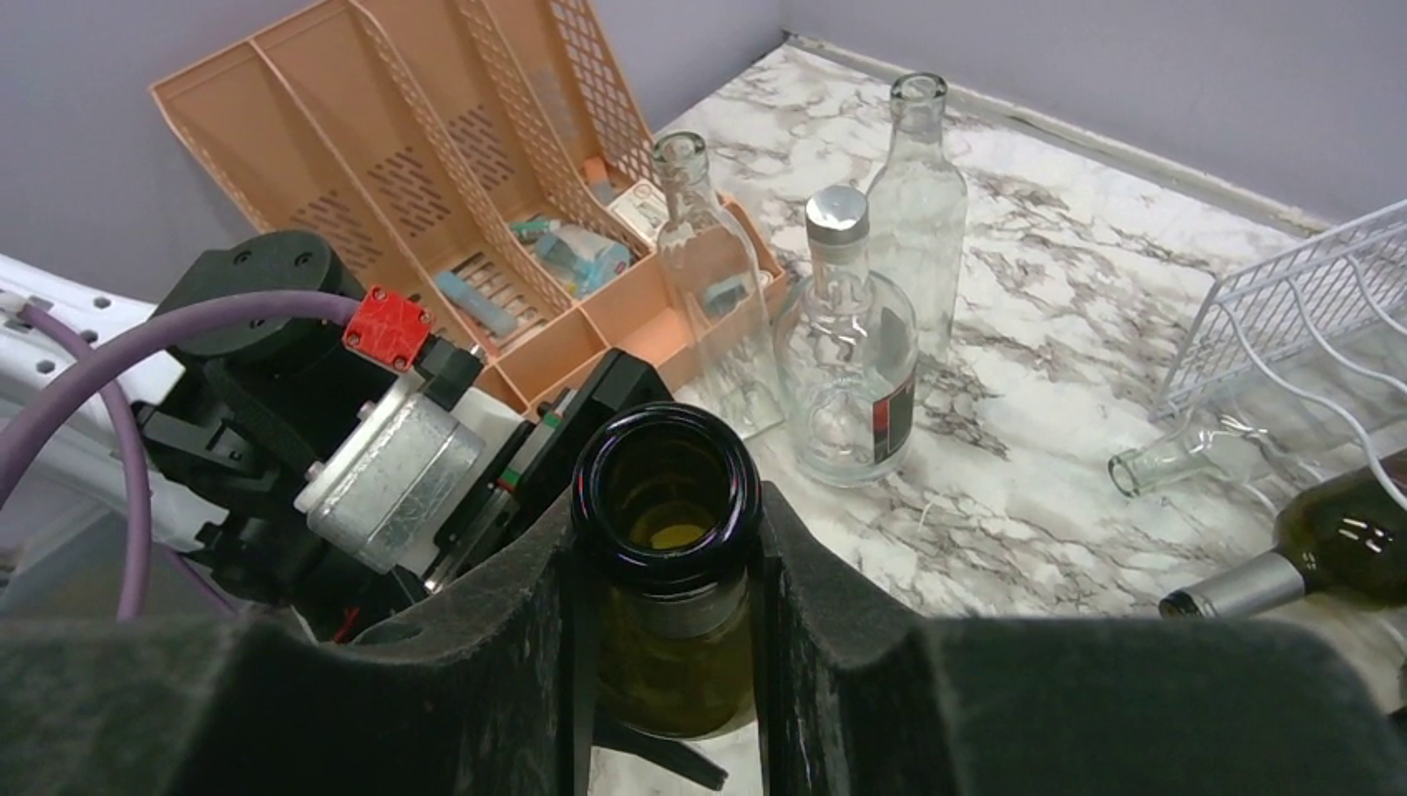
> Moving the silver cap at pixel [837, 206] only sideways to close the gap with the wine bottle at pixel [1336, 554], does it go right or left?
right
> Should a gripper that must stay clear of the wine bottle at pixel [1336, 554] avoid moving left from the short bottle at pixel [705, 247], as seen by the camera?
no
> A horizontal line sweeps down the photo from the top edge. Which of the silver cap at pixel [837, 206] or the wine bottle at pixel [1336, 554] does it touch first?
the silver cap
